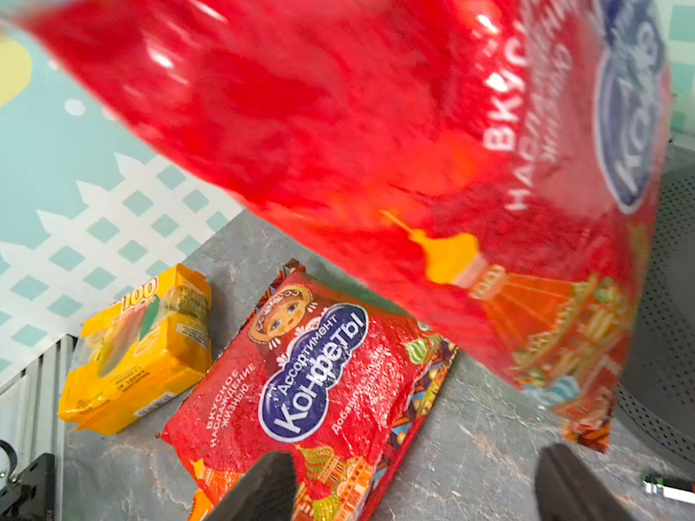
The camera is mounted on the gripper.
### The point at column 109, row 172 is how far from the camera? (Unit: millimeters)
619 millimeters.

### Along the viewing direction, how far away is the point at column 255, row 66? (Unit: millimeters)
70 millimeters.

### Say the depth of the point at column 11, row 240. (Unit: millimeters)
607 millimeters.

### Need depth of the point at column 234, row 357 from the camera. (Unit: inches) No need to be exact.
15 inches.

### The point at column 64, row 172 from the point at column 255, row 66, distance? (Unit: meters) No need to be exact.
0.64 meters.

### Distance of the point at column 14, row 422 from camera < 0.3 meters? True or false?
False.

